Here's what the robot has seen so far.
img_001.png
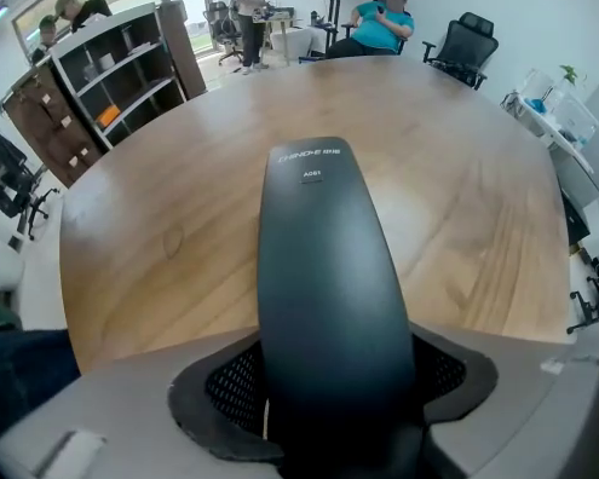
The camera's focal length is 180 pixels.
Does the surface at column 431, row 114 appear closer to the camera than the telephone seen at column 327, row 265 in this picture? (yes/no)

no

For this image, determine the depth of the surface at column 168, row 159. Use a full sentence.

Relative to the camera, the surface at column 168, row 159 sits at a depth of 16.2 centimetres.

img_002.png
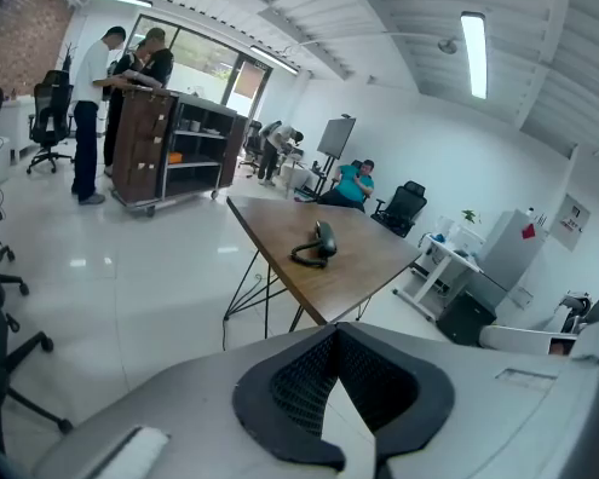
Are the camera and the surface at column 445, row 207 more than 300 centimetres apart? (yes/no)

no

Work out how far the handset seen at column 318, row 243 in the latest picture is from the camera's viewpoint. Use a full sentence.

Looking through the camera, the handset seen at column 318, row 243 in the latest picture is about 51.3 centimetres away.

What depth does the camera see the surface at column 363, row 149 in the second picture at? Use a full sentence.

From the lens, the surface at column 363, row 149 in the second picture is about 273.6 centimetres away.

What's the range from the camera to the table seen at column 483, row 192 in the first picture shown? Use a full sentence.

The table seen at column 483, row 192 in the first picture shown lies at roughly 13.2 centimetres from the camera.

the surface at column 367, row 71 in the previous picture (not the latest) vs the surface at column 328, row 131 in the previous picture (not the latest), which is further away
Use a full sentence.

Between the surface at column 367, row 71 in the previous picture (not the latest) and the surface at column 328, row 131 in the previous picture (not the latest), the object deeper in the scene is the surface at column 367, row 71 in the previous picture (not the latest).

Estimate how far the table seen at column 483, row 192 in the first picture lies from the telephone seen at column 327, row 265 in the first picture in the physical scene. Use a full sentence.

The estimated distance from the table seen at column 483, row 192 in the first picture to the telephone seen at column 327, row 265 in the first picture is 19.8 centimetres.

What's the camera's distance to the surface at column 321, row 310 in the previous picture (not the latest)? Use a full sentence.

The depth at the surface at column 321, row 310 in the previous picture (not the latest) is 7.4 centimetres.

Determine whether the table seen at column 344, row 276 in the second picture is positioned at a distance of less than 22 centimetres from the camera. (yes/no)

no

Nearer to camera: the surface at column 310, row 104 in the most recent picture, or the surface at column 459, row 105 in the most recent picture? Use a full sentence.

Looking at the surface at column 310, row 104 in the most recent picture and the surface at column 459, row 105 in the most recent picture, what sits nearer the lens is the surface at column 459, row 105 in the most recent picture.

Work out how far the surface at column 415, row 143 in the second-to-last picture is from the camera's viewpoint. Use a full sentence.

The camera sees the surface at column 415, row 143 in the second-to-last picture at a depth of 16.2 centimetres.

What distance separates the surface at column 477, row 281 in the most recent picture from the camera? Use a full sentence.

From the lens, the surface at column 477, row 281 in the most recent picture is about 138.8 centimetres away.

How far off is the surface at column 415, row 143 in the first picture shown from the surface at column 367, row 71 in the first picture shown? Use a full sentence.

The surface at column 415, row 143 in the first picture shown lies at a distance from the surface at column 367, row 71 in the first picture shown of about 24.2 centimetres.

